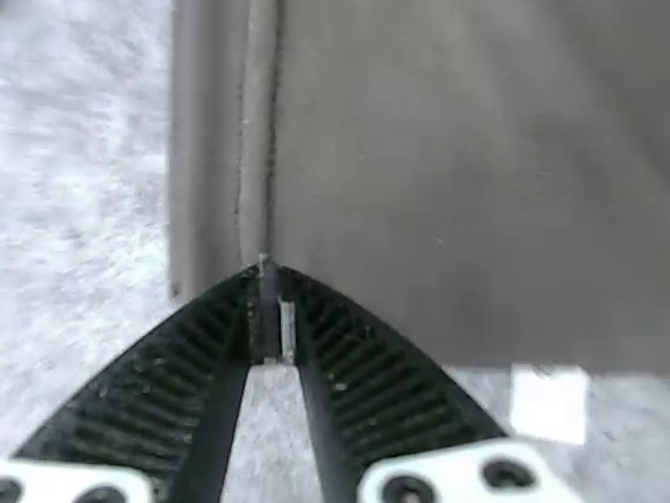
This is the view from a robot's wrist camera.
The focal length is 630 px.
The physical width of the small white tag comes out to 1.8 cm.
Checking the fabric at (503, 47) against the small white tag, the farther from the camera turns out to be the small white tag.
